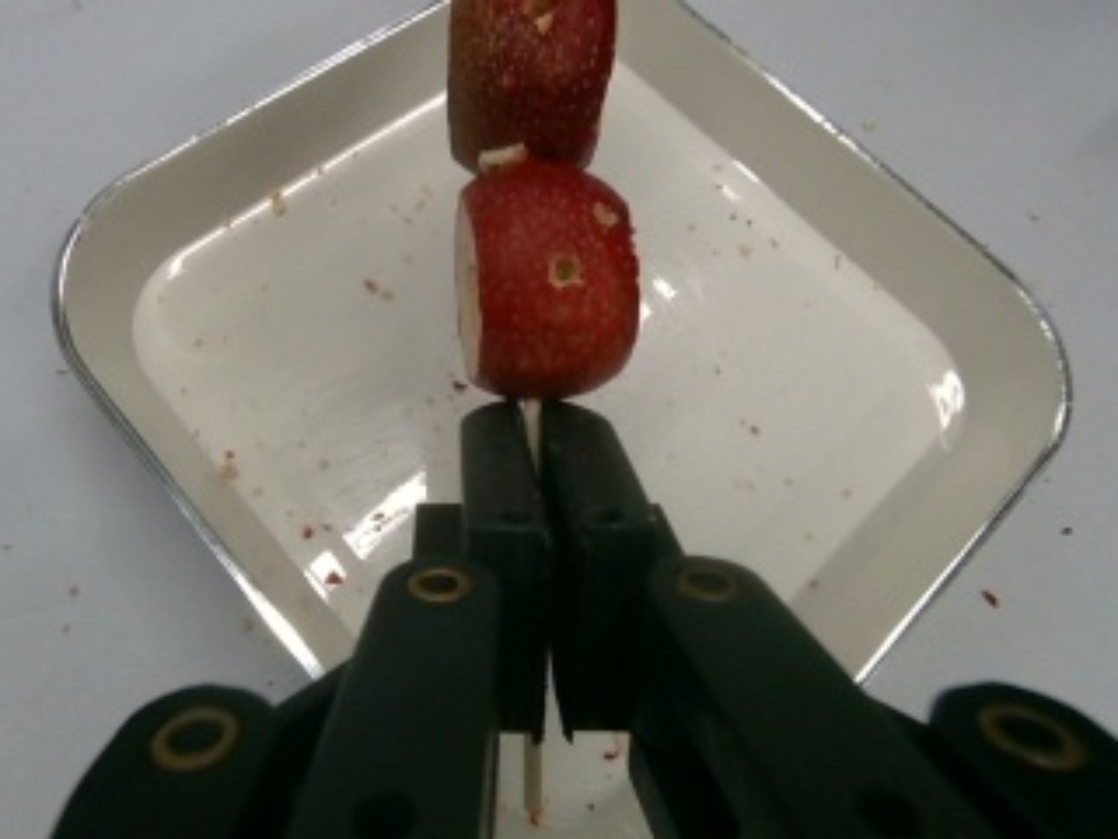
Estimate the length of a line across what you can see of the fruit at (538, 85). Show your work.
Actual size ≈ 2.0 cm
Opposite edges: (448, 85), (606, 85)
Size in the image = 606 - 448 = 158 px
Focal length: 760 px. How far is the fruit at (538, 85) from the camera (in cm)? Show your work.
Distance from the camera = focal length · actual size / size in the image = 760 · 2.0 / 158 = 9.6 cm
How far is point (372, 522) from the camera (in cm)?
13.6
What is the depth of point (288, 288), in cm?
15.3
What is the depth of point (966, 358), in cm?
15.9
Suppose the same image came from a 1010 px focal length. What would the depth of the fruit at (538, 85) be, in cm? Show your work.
Distance from the camera = focal length · actual size / size in the image = 1010 · 2.0 / 158 = 12.8 cm
